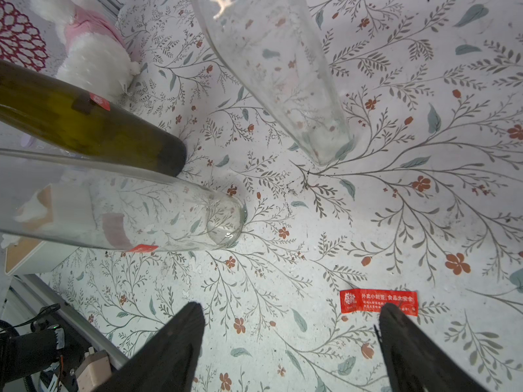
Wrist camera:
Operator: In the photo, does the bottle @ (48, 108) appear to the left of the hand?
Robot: Yes
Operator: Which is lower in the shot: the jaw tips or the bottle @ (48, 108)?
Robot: The jaw tips
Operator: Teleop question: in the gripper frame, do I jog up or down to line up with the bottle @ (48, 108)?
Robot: Up
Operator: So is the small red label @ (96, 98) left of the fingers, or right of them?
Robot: left
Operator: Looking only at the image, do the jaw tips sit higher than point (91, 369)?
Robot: Yes
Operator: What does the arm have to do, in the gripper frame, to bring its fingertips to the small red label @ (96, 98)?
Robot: Left 24.7 cm, up 6.2 cm, forward 23.0 cm
